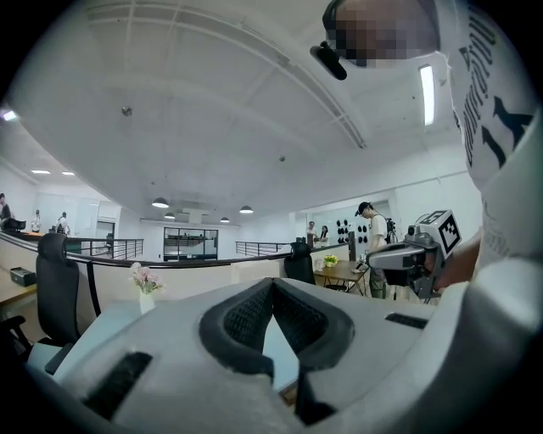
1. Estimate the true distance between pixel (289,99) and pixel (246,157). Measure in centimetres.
~207.3 cm.
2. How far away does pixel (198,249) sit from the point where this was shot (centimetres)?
~613.3 cm.
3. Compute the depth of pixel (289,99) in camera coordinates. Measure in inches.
~74.9 in.
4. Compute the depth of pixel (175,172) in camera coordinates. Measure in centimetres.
~375.2 cm.
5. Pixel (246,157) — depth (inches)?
~142.3 in.
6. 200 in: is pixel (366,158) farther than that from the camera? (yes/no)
No.
